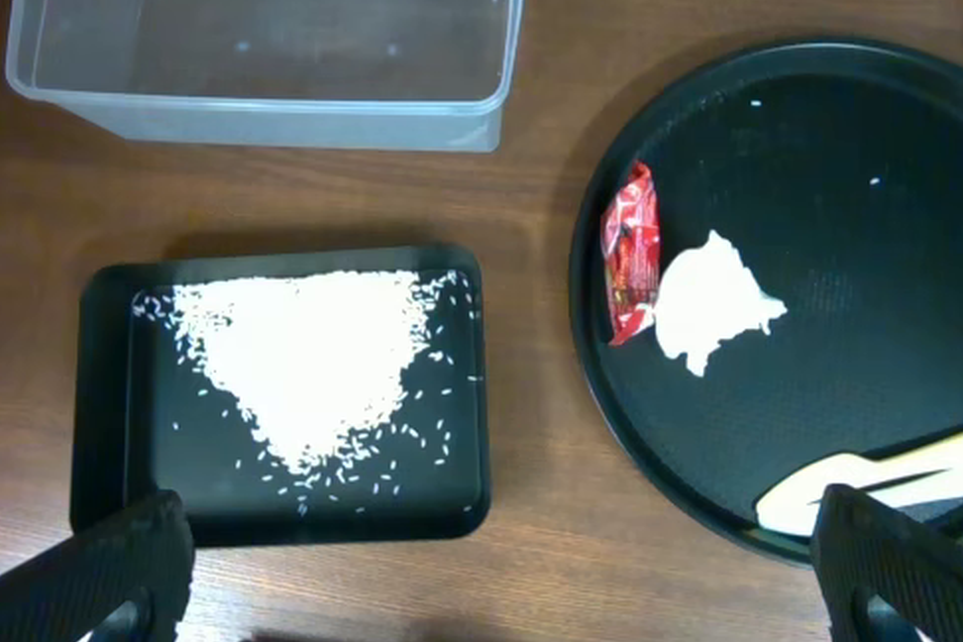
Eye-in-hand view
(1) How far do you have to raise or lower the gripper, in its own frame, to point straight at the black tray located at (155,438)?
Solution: down by 0.213 metres
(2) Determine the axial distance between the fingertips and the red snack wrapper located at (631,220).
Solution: 0.329 metres
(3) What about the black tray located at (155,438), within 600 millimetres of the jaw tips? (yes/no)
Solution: yes
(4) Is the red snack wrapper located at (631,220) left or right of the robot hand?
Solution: right
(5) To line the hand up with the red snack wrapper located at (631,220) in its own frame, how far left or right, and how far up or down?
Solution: right by 0.081 metres, down by 0.070 metres
